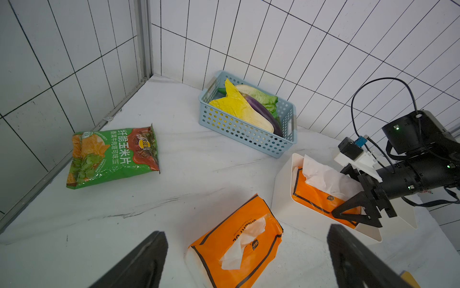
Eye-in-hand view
Operator: Is the green snack bag @ (112, 154) beyond where the jaws end up after a 9 centimeters advance along their pointing direction?
Robot: Yes
Operator: How far to the side of the end effector does the green snack bag @ (112, 154) lie in centimetres? Use signs: + is right.
Robot: -23.6
Operator: Say how far the tool tip is from the white tissue box @ (290, 211). (in centimetres)
Robot: 27.6
Operator: How far left/right must the TCP travel to sit in line with the white tissue sheet @ (328, 180) in centimetres? Positive means right.
Robot: 19.2
Operator: What's the approach-axis offset to the white tissue sheet @ (328, 180) from the fingertips in centimetres?
Robot: 21.2
